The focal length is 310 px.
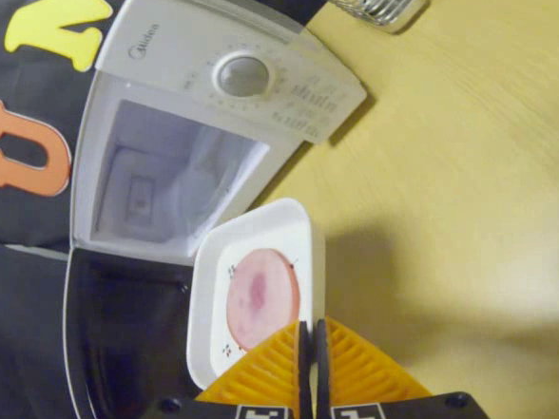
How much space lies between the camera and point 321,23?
378 millimetres

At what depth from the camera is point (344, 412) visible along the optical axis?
0.217 feet

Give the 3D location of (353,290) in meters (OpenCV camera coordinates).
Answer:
(0.063, 0.080, 0.250)

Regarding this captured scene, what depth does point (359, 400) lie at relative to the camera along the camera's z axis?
0.078 metres

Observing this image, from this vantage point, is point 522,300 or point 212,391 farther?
point 522,300

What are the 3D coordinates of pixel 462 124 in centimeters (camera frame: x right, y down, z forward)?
(13.7, -7.2, 19.0)

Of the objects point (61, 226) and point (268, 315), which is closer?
point (268, 315)

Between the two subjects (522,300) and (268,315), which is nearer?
(522,300)

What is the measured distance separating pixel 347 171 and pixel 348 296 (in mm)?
134

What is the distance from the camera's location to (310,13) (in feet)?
1.573

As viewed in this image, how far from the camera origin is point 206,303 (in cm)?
27.2

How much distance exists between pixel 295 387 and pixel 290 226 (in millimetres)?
138

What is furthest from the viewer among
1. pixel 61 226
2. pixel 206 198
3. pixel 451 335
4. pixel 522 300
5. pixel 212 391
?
pixel 61 226

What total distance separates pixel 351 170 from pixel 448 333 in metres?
0.186

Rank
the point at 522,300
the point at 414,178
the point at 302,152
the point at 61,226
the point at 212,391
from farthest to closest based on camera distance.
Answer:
the point at 61,226 → the point at 302,152 → the point at 414,178 → the point at 522,300 → the point at 212,391

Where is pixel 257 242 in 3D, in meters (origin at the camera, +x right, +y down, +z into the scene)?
(-0.018, 0.031, 0.247)

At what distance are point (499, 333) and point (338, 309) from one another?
0.483ft

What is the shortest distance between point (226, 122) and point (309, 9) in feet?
1.381

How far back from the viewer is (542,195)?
0.133 metres

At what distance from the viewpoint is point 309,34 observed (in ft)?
1.142

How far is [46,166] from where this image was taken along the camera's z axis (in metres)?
0.581

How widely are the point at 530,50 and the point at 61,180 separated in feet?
2.910

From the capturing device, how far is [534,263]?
13.0 cm
